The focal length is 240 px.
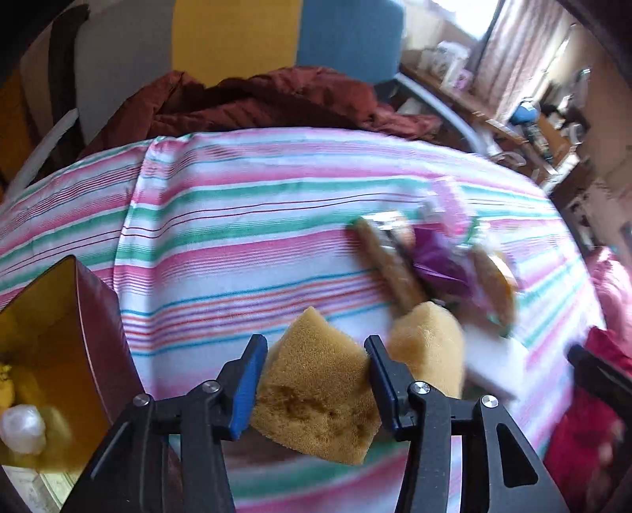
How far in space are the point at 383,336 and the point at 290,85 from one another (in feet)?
1.331

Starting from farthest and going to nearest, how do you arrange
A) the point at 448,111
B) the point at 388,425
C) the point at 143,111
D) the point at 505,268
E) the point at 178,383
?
the point at 448,111, the point at 143,111, the point at 505,268, the point at 178,383, the point at 388,425

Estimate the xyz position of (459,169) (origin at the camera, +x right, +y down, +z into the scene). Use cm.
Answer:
(24.0, -17.6, 32.0)

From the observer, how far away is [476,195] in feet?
0.961

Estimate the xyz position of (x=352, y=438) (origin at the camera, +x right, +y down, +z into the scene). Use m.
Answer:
(0.017, 0.073, 0.090)

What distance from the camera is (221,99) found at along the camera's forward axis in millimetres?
306

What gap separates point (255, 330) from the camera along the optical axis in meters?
0.151

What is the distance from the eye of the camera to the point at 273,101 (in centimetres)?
31.1

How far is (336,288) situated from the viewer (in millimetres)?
177

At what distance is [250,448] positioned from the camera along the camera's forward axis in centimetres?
11.3

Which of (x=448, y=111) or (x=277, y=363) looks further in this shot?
(x=448, y=111)

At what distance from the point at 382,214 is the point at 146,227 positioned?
0.212 m

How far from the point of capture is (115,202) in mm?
176

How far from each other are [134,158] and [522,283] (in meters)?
0.514

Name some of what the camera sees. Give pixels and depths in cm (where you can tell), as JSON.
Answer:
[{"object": "dark red box", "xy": [99, 316]}, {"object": "tan sponge", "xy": [312, 399], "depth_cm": 9.4}]

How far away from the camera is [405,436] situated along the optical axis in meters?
0.061

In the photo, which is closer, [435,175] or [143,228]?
[143,228]

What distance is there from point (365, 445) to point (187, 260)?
166 millimetres
